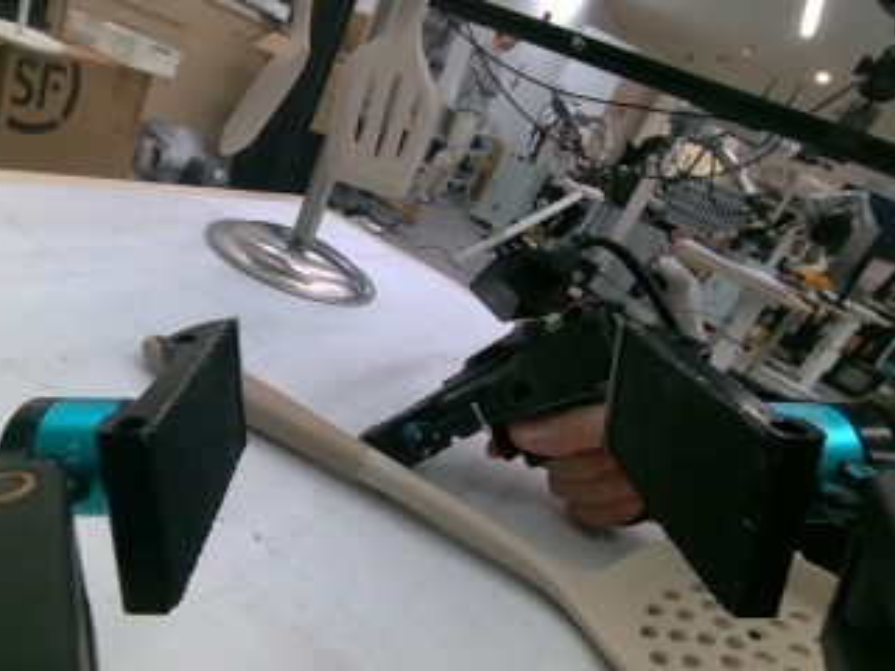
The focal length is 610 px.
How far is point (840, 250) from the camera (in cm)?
331.4
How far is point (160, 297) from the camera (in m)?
0.359
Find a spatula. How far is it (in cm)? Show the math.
Location: (387, 96)
Edges: (342, 83), (437, 106)
Size in the image = √((437 - 342)² + (106 - 83)²) = 98 px
True size ≈ 6.3 cm
Depth = focal length · true size / size in the image = 610 · 6.3 / 98 = 39.2 cm
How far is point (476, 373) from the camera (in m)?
0.301
